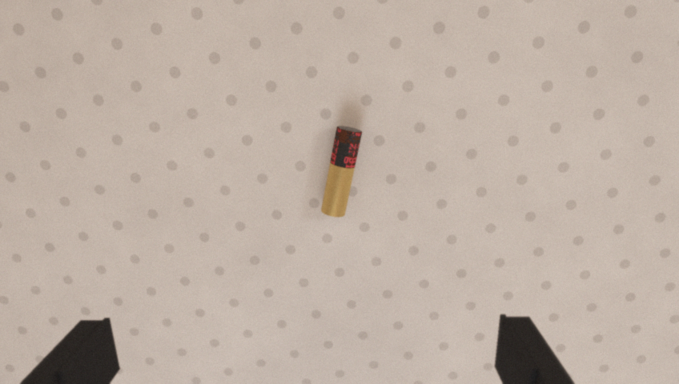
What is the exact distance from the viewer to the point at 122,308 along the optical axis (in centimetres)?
29.3

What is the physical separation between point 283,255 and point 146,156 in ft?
0.328

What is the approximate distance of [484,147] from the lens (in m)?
0.256

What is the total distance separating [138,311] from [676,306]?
0.342m

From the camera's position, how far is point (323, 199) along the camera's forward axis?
0.844 feet

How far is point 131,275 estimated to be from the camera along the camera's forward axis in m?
0.286

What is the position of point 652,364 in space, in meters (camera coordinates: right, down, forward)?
(0.205, 0.113, 0.294)

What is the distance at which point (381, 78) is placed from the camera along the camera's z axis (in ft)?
0.808

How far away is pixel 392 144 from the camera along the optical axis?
10.11 inches

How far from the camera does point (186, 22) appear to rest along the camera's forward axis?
241mm

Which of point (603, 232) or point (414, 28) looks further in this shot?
point (603, 232)

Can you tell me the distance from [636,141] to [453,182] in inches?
4.07

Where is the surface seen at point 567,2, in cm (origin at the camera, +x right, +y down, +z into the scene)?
(11.8, -9.8, 23.3)

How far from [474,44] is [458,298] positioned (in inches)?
6.01

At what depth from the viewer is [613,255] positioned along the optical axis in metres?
0.273

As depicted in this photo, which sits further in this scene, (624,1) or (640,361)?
(640,361)
